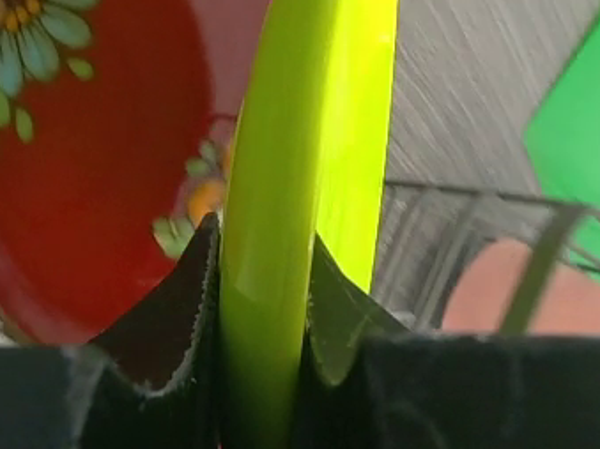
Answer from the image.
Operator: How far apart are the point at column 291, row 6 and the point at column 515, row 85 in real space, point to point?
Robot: Looks like 331 millimetres.
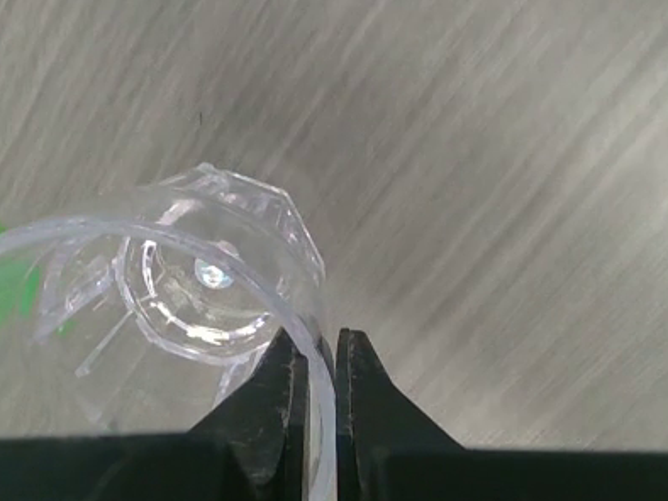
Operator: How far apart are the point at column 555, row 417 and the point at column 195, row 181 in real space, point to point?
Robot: Looks like 161 millimetres.
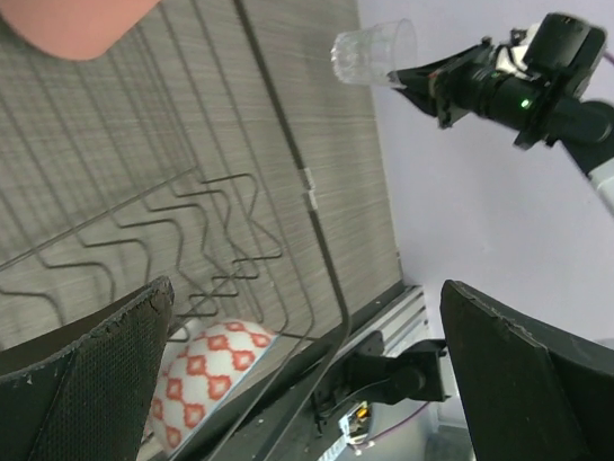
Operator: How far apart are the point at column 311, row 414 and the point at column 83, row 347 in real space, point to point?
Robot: Looks like 500 millimetres.
